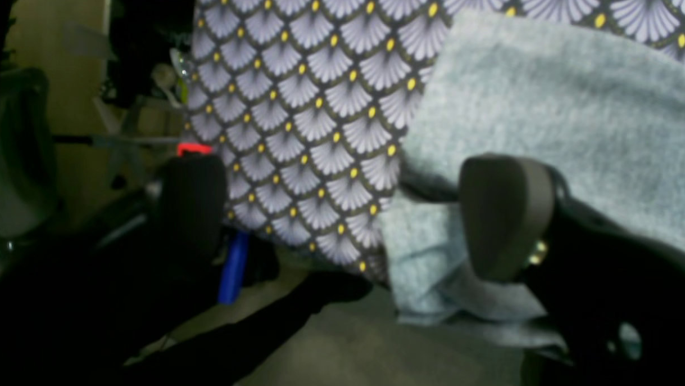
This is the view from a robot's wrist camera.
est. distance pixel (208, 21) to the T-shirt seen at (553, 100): 24.1 cm
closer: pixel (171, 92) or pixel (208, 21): pixel (208, 21)
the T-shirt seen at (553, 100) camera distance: 15.1 cm
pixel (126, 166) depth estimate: 160.4 cm
